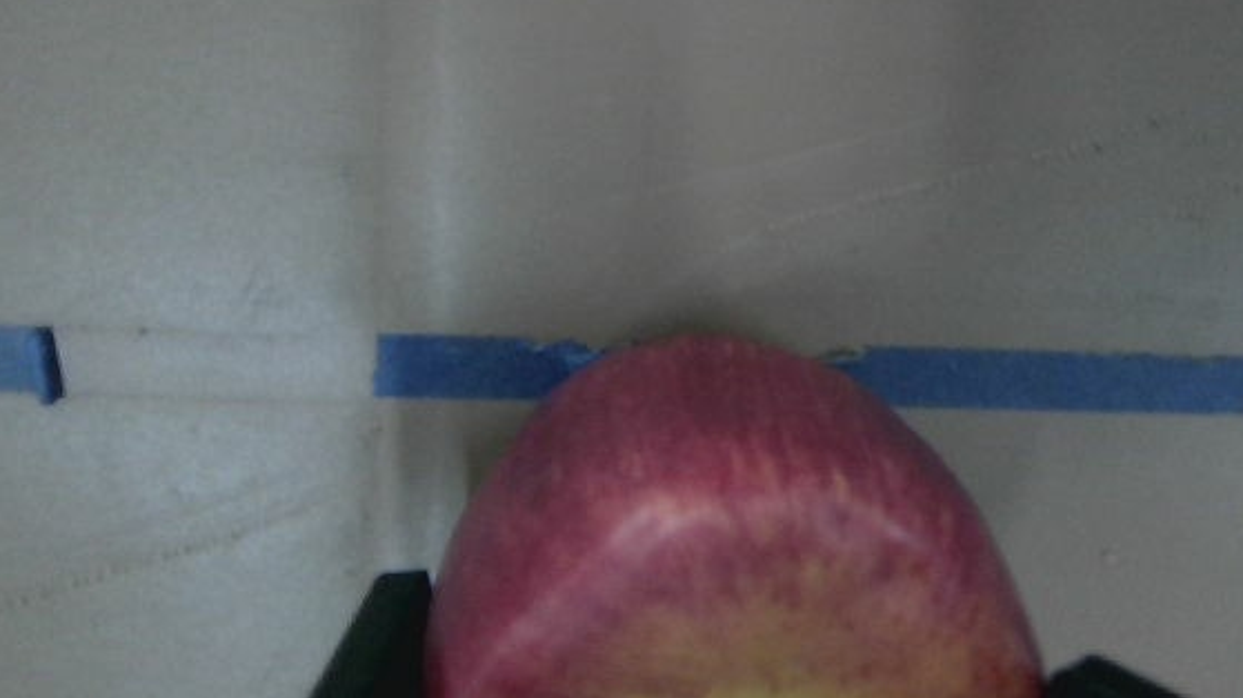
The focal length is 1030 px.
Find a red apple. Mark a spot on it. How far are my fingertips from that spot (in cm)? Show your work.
Where the fingertips would meet: pixel (738, 590), depth ≈ 16.0 cm
Red apple: pixel (714, 552), depth ≈ 11.3 cm
Forward = object depth - fingertip depth = 11.3 - 16.0 = -4.7 cm
Right of the fingertips ≈ -0.6 cm
Down from the fingertips ≈ -2.1 cm
Total distance = sqrt(forward^2 + right^2 + down^2) = sqrt((-4.7)^2 + (-0.6)^2 + (-2.1)^2) = 5.2 cm
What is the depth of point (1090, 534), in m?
0.172
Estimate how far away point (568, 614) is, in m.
0.113
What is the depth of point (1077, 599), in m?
0.137
